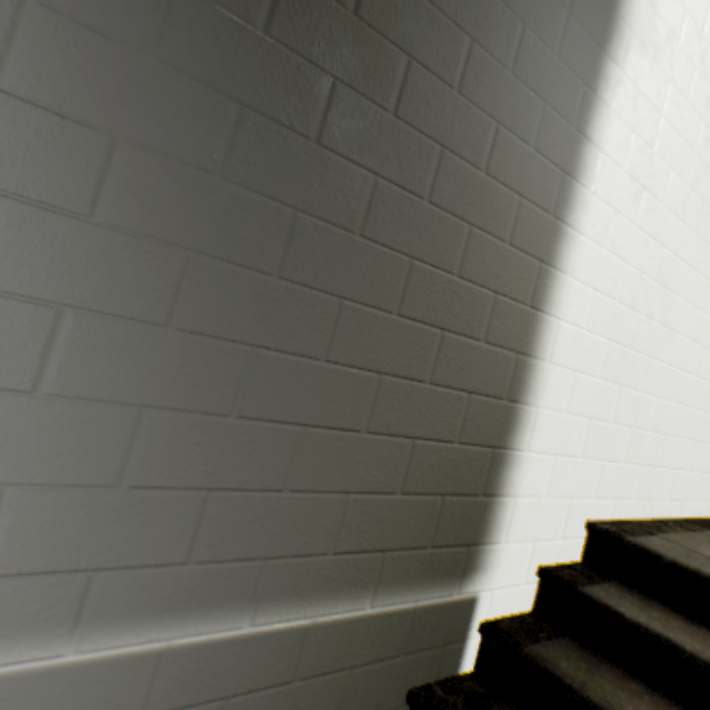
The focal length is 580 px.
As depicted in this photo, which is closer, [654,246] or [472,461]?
[472,461]

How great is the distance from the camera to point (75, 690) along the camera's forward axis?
4.26 ft

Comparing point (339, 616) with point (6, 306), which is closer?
point (6, 306)

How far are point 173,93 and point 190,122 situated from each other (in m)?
0.06

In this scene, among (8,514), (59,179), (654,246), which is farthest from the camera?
(654,246)

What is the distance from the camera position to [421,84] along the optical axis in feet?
4.93

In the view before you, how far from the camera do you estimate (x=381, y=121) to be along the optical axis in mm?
1448

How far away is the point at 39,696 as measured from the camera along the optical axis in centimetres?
126

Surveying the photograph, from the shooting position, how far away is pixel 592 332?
7.50 feet

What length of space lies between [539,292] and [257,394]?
1119 millimetres

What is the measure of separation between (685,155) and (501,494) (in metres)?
1.79

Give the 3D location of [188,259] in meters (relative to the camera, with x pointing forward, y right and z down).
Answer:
(1.23, -0.34, -0.21)

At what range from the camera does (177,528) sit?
1354 millimetres

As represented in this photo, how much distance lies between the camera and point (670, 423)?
9.56 ft

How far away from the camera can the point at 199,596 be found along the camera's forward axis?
1.43 metres

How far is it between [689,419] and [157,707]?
2.79 m

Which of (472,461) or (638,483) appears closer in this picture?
(472,461)

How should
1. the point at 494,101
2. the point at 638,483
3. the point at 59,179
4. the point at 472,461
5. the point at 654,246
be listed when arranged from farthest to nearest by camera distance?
1. the point at 638,483
2. the point at 654,246
3. the point at 472,461
4. the point at 494,101
5. the point at 59,179

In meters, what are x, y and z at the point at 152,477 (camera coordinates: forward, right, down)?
(1.29, -0.42, 0.25)

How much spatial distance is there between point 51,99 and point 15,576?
0.87m

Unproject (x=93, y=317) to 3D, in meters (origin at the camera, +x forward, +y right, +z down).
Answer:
(1.15, -0.49, -0.08)

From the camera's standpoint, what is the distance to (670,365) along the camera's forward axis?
9.19 ft

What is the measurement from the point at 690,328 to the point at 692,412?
49 centimetres
